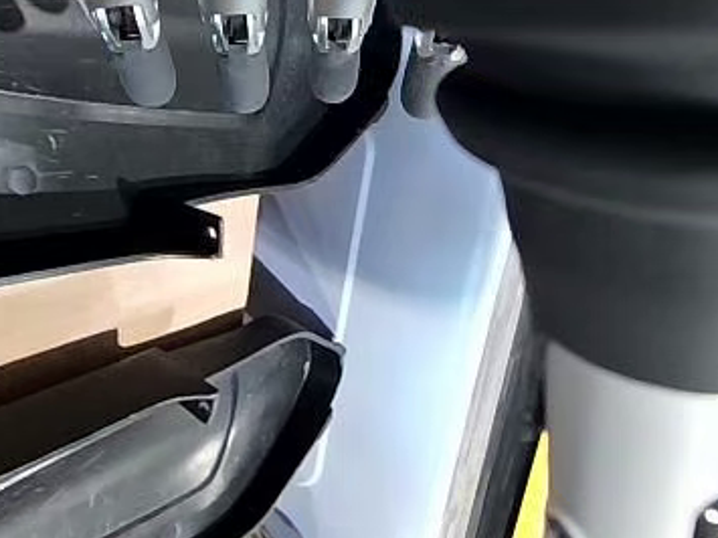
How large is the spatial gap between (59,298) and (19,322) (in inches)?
0.76

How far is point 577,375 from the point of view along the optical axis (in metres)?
0.068

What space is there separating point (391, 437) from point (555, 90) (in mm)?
392

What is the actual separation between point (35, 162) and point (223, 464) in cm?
23.3

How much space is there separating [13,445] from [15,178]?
0.100 metres

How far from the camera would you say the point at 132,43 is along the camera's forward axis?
0.468ft

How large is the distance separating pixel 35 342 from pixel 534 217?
25.4cm

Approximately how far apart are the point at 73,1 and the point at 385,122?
21.3 centimetres

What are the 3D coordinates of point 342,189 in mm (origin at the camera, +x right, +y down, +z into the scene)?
(-11, -52, 412)

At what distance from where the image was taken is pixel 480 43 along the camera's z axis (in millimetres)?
62

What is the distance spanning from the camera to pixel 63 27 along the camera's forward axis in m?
0.218

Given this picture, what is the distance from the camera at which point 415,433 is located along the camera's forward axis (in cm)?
42.0

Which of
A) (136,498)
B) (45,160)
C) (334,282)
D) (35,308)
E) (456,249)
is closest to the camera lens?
(45,160)

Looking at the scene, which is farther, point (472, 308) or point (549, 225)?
point (472, 308)

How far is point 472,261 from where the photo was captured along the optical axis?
384 millimetres

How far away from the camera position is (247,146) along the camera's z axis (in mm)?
318

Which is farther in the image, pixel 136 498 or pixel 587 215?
pixel 136 498

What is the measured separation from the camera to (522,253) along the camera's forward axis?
0.069 meters

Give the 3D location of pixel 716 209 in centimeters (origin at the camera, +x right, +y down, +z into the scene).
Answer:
(2.7, -0.5, 5.2)

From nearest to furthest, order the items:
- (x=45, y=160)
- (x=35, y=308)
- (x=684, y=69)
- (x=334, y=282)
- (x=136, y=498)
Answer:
1. (x=684, y=69)
2. (x=45, y=160)
3. (x=35, y=308)
4. (x=136, y=498)
5. (x=334, y=282)

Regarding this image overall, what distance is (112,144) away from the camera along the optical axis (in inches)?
9.81

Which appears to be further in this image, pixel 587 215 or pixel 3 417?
pixel 3 417

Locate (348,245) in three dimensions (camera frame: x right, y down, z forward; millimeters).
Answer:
(-7, -16, 419)
